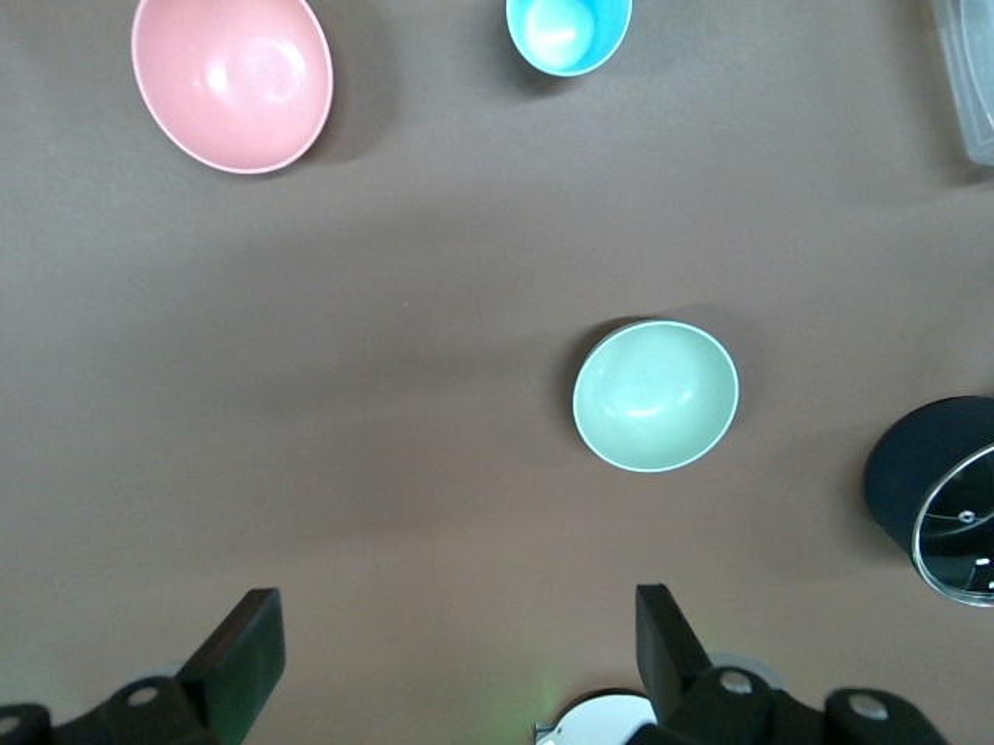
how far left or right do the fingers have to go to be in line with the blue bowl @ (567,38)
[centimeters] Right 6 cm
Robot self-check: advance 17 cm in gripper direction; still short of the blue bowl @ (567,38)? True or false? True
